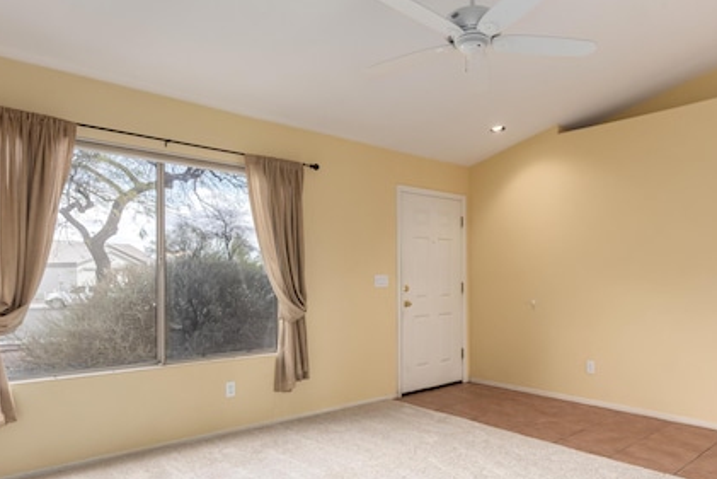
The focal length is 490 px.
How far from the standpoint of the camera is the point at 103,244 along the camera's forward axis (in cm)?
373

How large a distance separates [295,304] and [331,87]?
1833 millimetres

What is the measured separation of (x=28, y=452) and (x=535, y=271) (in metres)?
4.54

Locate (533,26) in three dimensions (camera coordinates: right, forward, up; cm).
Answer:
(124, 342, 148)

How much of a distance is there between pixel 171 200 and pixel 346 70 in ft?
5.52

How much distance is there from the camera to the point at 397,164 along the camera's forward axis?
5.34m

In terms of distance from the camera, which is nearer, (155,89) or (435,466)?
(435,466)

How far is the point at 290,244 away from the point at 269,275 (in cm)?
32

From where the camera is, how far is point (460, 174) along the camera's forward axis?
233 inches

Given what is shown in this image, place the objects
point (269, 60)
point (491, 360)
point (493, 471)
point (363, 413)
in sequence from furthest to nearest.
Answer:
point (491, 360) → point (363, 413) → point (269, 60) → point (493, 471)

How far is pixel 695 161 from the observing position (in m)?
3.90

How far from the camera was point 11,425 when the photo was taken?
10.7ft

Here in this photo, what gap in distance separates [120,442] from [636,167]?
4.80m

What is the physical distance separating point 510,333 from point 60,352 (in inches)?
164

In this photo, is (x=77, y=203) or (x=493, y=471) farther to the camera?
(x=77, y=203)

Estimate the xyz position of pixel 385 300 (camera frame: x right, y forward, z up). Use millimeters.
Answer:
(309, 5148, -662)

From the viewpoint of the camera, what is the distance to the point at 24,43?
334 cm

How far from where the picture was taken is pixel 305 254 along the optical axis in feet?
15.1

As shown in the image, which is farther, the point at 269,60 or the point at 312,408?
the point at 312,408

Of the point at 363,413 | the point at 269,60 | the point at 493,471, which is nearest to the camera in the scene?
the point at 493,471

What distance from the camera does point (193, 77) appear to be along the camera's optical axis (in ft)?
12.5

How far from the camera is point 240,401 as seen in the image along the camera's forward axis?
4132mm

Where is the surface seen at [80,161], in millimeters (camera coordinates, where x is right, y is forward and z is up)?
(-1900, 3692, 524)
